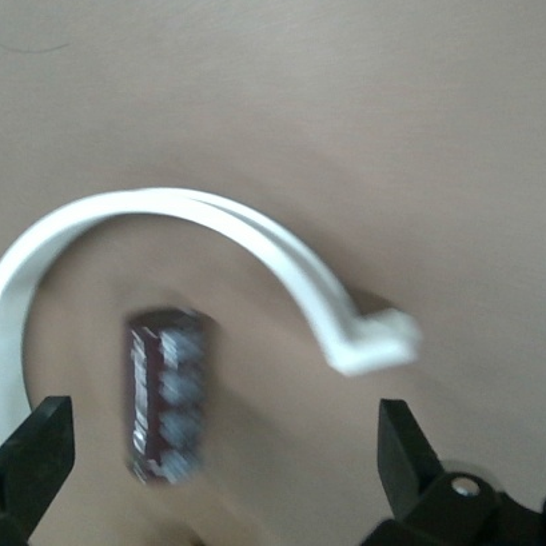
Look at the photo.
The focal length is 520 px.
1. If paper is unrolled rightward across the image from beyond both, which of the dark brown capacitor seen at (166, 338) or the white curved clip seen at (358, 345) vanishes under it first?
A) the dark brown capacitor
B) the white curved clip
A
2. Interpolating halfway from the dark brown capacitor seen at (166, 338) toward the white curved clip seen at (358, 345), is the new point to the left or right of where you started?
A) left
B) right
B
